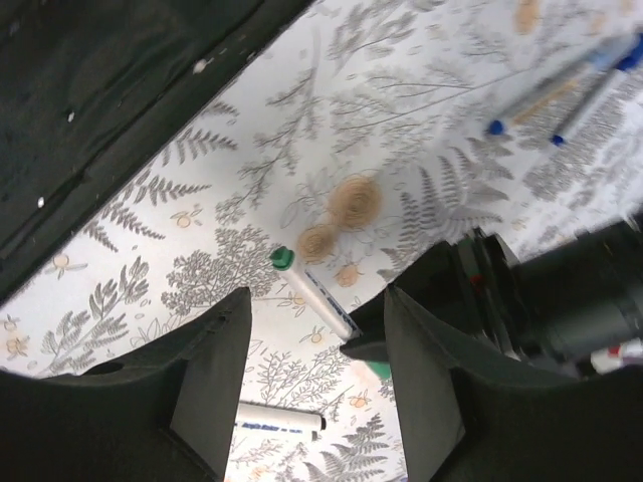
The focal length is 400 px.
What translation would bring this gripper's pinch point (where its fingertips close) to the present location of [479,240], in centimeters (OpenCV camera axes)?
(8.3, -2.2, 5.5)

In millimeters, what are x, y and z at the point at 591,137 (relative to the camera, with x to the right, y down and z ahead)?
(229, -92, 332)

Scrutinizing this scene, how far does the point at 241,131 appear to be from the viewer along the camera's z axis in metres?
0.236

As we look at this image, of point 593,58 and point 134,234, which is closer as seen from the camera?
point 134,234

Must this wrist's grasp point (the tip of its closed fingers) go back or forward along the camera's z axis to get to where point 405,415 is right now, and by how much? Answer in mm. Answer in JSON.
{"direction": "back", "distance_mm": 37}

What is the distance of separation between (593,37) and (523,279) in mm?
225

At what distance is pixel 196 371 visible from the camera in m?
0.084

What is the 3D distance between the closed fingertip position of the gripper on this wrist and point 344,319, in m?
0.084

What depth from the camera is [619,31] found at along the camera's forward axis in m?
0.300

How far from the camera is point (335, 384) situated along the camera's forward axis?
342 millimetres

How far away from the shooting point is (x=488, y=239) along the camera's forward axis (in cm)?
20.9

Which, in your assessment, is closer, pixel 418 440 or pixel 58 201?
pixel 418 440

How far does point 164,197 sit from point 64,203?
0.175 ft

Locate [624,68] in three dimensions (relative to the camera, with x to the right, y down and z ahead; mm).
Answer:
(239, -140, 309)

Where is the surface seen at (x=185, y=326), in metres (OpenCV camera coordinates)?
(-0.036, 0.021, 0.103)

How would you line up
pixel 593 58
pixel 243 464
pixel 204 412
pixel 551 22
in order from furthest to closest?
pixel 243 464
pixel 593 58
pixel 551 22
pixel 204 412

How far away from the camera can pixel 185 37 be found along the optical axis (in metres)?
0.209

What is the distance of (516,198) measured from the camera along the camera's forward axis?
0.330m

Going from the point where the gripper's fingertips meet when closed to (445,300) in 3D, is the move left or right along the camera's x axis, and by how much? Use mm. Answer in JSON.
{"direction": "right", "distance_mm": 64}

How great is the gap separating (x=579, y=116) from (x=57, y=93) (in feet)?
1.184

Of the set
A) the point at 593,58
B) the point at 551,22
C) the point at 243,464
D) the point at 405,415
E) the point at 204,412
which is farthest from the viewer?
the point at 243,464

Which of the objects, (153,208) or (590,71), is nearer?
(153,208)

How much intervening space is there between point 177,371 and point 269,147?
19.1 cm

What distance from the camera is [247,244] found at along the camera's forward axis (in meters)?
0.266

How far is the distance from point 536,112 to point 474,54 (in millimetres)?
76

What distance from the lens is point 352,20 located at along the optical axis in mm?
233

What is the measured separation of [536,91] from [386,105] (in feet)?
0.416
